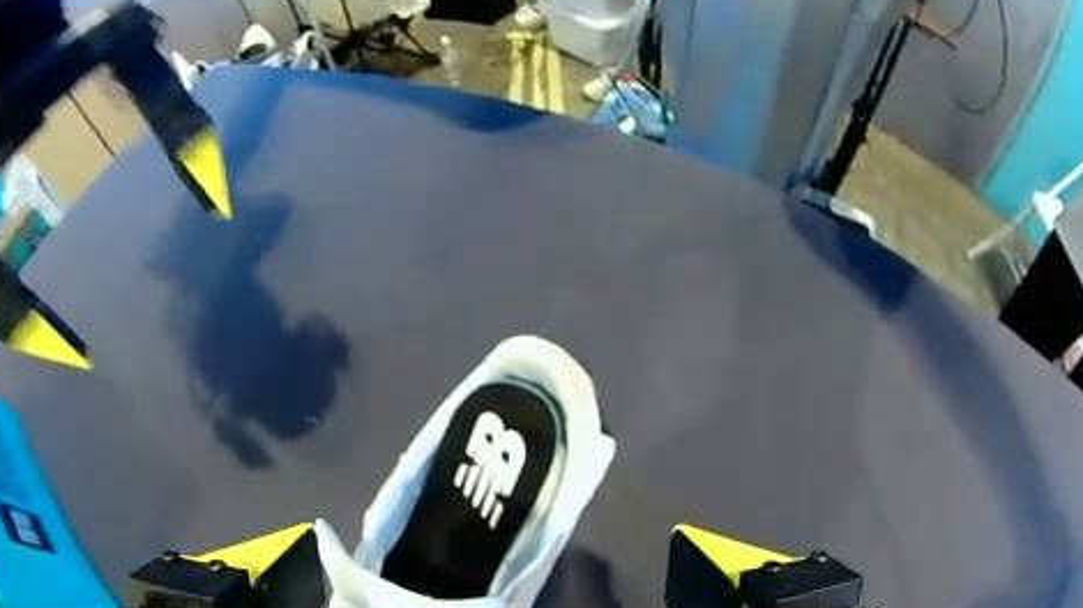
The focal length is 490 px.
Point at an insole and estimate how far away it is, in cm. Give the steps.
Pixel: (496, 447)
Opposite edges: (429, 470), (527, 517)
Apparent size = √((527 − 429)² + (517 − 470)²) = 109 px
Real size ≈ 5.7 cm
Distance = focal length × real size ÷ apparent size = 490 × 5.7 ÷ 109 = 25.6 cm
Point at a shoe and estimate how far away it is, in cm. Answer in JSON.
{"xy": [471, 521], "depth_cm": 25.1}
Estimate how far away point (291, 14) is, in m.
1.628
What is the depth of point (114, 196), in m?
0.553
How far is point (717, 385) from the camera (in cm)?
32.4
